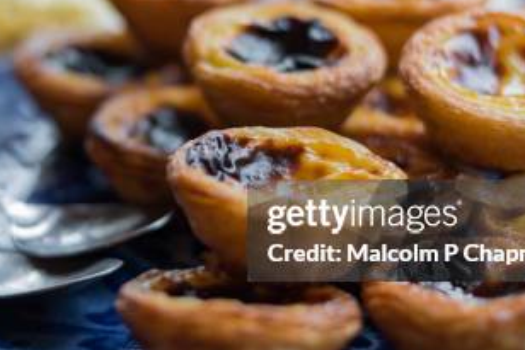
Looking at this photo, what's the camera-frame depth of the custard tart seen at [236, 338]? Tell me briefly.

57.1 centimetres from the camera.

